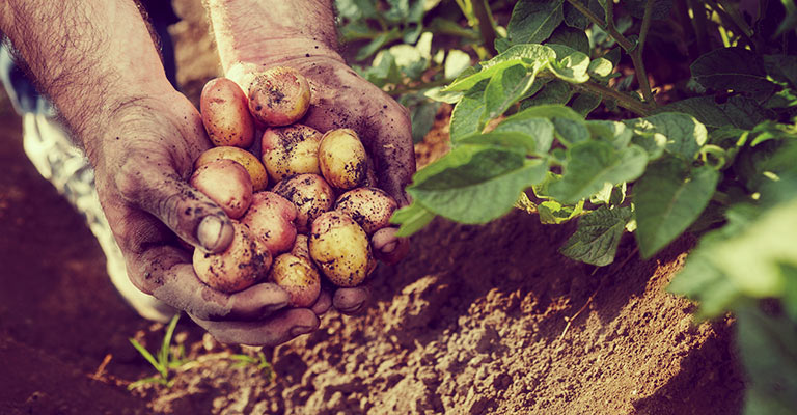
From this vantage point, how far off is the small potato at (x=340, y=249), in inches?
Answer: 20.0 inches.
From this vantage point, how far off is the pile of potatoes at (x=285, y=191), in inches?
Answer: 21.4 inches.
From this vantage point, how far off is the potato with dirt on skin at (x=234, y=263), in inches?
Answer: 18.8 inches.
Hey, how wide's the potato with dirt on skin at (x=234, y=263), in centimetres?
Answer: 4.1 centimetres.
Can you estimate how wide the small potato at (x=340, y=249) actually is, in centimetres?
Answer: 3.7 centimetres.
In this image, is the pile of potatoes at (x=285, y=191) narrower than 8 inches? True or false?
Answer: True.
